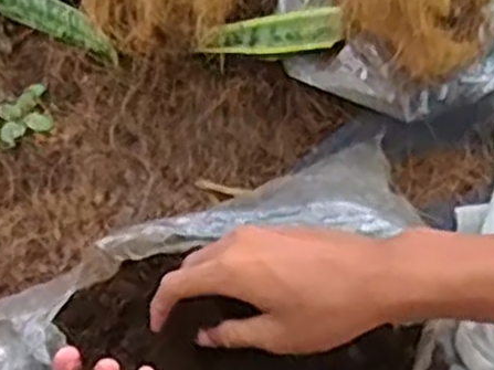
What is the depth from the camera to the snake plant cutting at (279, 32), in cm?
68.3
